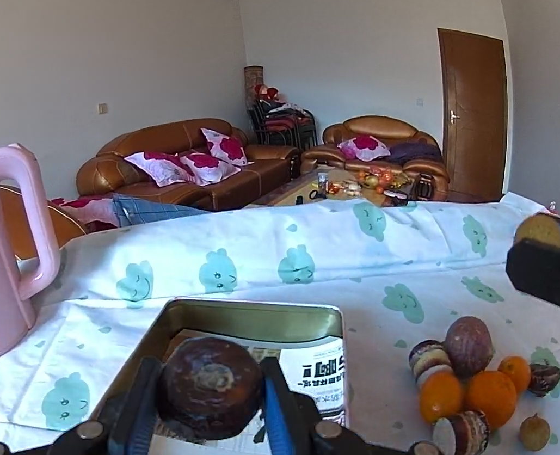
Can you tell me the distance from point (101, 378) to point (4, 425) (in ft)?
0.323

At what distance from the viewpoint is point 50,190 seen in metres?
1.944

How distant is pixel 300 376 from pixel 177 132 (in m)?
2.892

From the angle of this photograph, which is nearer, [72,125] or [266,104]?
[72,125]

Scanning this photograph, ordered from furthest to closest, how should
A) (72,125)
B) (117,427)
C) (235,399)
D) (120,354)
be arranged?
(72,125) → (120,354) → (235,399) → (117,427)

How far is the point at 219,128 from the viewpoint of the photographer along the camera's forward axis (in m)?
3.304

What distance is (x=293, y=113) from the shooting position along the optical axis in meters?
3.825

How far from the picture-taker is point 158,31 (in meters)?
2.746

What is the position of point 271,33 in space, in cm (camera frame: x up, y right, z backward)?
(266.3, 3.0, -401.9)

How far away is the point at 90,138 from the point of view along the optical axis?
2.228 m

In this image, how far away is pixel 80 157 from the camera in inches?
85.06

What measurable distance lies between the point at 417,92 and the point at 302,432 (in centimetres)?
438.3

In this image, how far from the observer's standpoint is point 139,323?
0.989ft

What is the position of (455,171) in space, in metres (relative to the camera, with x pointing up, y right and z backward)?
(0.777, 2.258, -3.806)

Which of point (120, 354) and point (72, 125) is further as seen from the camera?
point (72, 125)

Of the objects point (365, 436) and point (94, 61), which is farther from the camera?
point (94, 61)

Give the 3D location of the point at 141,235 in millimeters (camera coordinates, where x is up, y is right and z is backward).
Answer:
(-7, -165, -377)

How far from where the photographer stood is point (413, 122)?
3811mm

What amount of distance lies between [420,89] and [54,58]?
3.833m

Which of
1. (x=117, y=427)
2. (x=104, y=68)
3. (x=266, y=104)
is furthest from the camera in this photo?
(x=266, y=104)

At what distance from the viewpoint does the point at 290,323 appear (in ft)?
0.885

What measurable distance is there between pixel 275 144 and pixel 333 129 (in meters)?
0.726

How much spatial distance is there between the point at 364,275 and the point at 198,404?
33.4 centimetres
